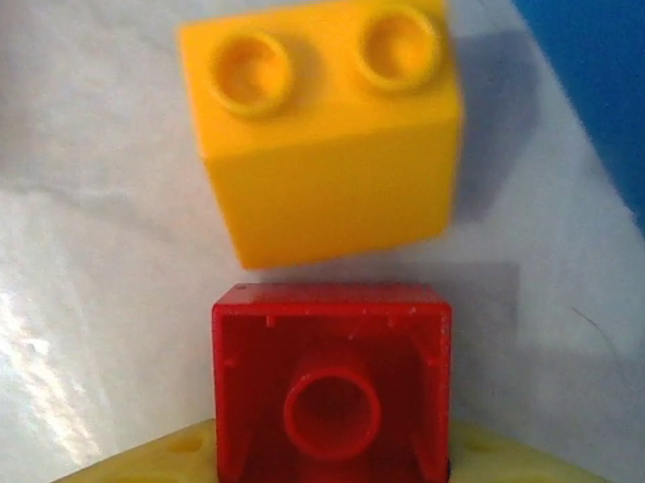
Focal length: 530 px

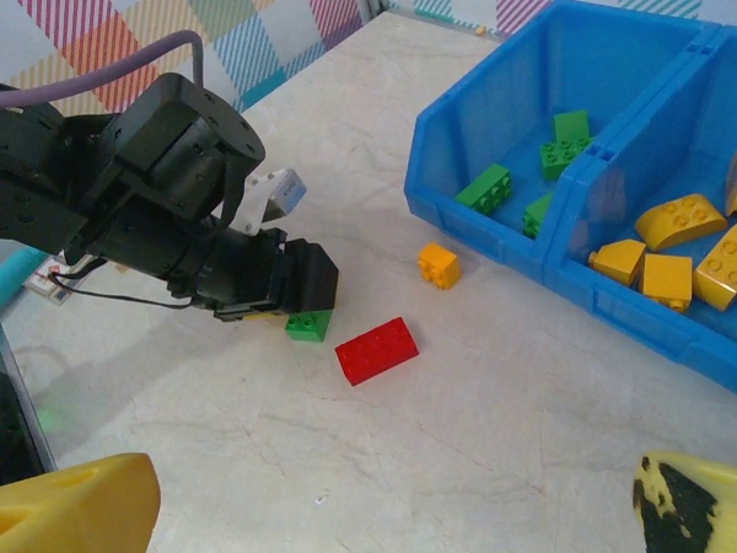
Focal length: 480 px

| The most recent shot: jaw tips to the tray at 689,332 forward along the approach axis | 19.9 cm |
